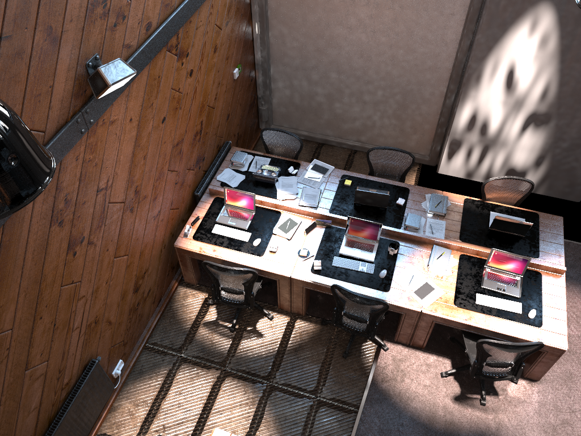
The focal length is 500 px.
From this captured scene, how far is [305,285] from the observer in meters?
5.34

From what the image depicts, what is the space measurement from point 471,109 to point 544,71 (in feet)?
2.98

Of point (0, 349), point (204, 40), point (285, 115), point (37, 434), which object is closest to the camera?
point (0, 349)

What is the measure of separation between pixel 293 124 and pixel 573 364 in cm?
488

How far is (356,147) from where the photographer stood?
7.65 metres

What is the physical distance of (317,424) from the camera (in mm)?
5032

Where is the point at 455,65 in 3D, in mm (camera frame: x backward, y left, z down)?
(-6191, -2035, -1874)

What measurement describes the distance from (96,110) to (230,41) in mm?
2689

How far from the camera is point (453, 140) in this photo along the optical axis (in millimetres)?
6679

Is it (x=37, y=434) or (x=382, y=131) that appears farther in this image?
(x=382, y=131)

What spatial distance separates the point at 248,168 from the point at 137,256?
1.91m

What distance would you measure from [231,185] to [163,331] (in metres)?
1.89

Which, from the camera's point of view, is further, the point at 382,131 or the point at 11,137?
the point at 382,131

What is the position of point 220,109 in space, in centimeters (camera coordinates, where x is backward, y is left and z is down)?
(-626, 87, -134)

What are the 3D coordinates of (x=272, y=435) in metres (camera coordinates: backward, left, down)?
(-4.97, 0.18, 2.14)

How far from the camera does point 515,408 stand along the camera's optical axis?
511cm

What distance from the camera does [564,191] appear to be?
6721mm

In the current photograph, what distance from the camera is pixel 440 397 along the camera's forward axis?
17.0 ft

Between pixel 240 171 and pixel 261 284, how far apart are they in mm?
1441

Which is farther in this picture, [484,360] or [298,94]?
[298,94]

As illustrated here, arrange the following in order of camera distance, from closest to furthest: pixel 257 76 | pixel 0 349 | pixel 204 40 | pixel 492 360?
pixel 0 349 < pixel 492 360 < pixel 204 40 < pixel 257 76

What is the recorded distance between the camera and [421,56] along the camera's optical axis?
6.31m

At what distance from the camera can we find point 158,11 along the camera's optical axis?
4417 millimetres
